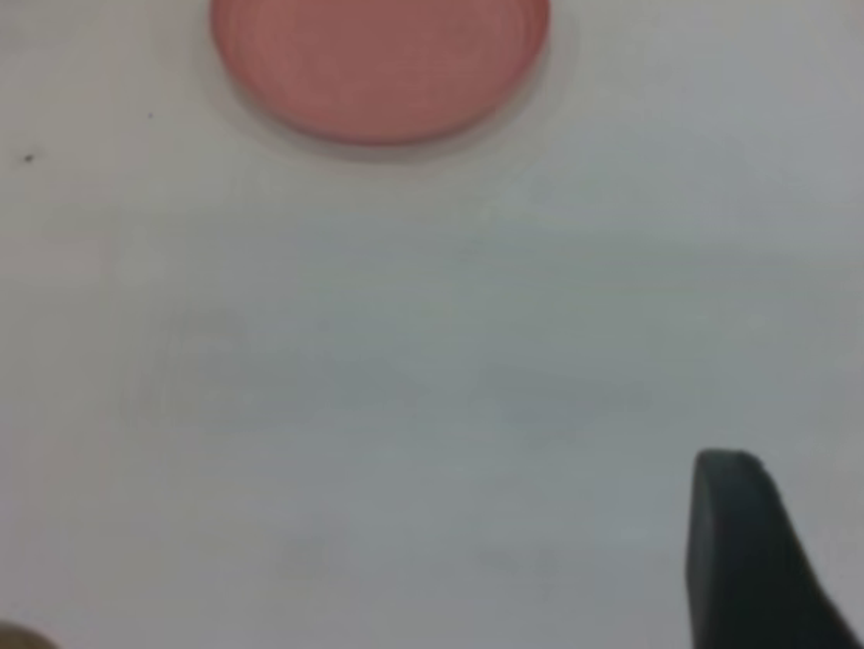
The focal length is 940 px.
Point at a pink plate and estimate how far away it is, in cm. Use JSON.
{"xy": [373, 22], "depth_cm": 58.7}
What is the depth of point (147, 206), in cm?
51.7
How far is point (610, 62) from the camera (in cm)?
58.4
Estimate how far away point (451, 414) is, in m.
0.46
